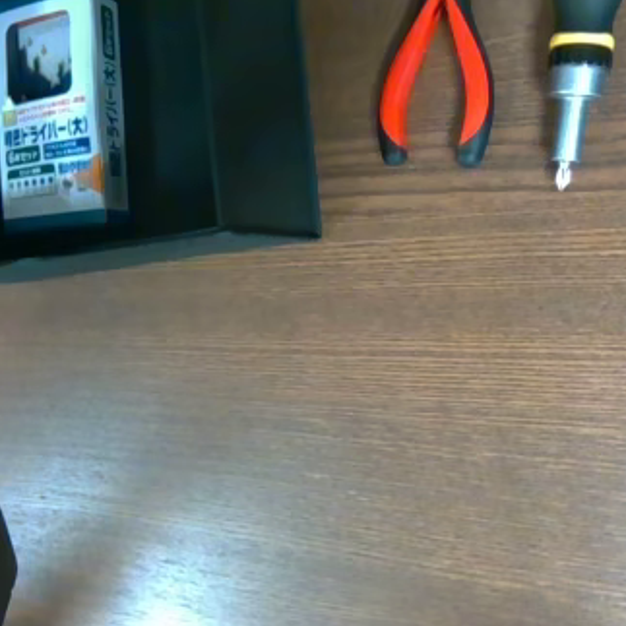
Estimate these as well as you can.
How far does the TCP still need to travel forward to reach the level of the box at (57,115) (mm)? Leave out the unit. 282
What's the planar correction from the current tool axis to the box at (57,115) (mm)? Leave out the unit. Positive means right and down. -160, -24
